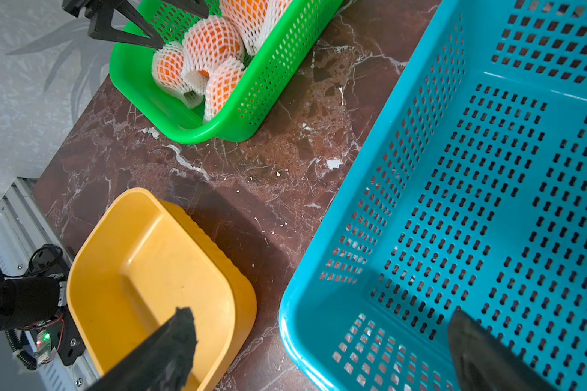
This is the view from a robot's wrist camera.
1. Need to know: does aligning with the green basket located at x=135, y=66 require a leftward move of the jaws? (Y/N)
Y
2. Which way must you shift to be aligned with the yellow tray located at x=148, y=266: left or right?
left
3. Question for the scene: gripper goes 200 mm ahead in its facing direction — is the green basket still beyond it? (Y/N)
Y
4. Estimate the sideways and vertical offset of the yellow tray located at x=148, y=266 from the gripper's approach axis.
left 249 mm, down 186 mm
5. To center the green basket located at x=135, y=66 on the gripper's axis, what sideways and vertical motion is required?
left 280 mm, up 54 mm
